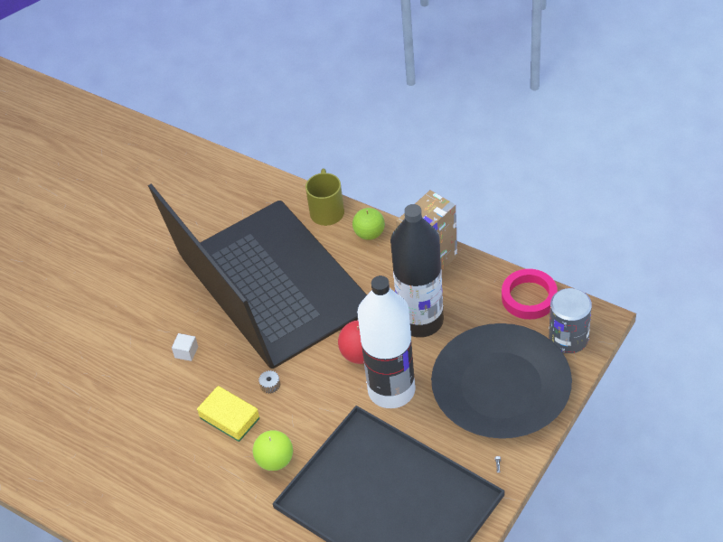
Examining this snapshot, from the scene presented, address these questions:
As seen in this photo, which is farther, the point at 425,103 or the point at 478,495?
the point at 425,103

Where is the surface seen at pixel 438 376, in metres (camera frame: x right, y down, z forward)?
(0.142, 0.193, 2.423)

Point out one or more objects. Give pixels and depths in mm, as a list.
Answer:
- gear (269, 382): 2442 mm
- laptop (270, 279): 2610 mm

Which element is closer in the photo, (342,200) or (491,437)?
(491,437)

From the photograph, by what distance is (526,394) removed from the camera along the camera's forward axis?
7.876 feet

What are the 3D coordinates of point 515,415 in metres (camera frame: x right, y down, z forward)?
(0.277, 0.261, 2.373)

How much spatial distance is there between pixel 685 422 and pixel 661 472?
0.159 meters

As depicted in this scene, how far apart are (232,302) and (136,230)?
0.427 metres

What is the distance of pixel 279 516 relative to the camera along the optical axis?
2285 millimetres

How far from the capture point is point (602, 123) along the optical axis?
3.906m

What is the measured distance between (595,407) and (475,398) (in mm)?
955

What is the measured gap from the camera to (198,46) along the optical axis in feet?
14.021

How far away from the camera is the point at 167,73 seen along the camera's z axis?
13.782 feet

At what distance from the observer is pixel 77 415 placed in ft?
8.048

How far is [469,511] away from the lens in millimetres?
2258

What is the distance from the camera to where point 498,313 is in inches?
99.57

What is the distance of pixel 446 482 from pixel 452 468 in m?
0.031

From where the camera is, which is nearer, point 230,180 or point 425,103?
point 230,180
